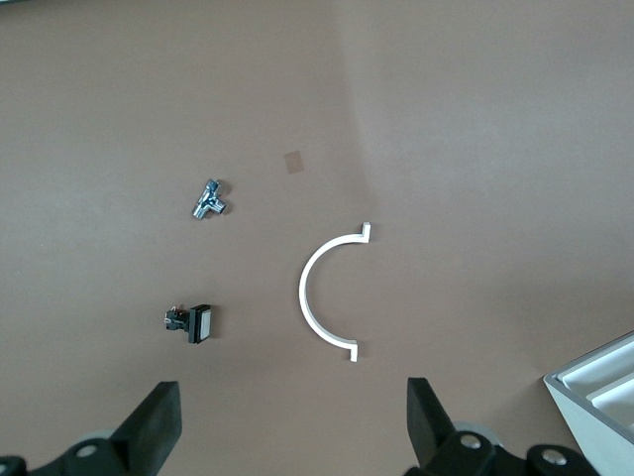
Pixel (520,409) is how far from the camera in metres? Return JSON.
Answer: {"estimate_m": 0.568}
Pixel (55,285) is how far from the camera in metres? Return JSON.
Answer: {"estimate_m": 0.567}
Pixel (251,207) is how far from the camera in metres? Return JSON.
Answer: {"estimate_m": 0.556}
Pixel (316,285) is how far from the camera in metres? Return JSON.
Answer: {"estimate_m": 0.561}
